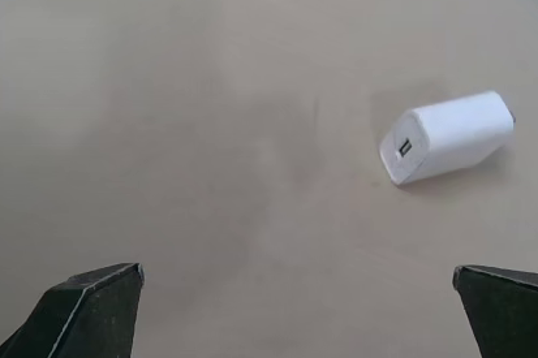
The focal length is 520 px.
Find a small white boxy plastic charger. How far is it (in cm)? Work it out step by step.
Pixel: (450, 136)
Opposite edges: (381, 153), (514, 119)
Size in pixels = sqrt((514 - 381)^2 + (153 - 119)^2) = 137 px
True size: about 6.1 cm
Depth = focal length * true size / size in pixels = 520 * 6.1 / 137 = 23.2 cm
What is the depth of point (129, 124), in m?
0.230
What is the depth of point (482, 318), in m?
0.093
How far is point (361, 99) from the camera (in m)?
0.268
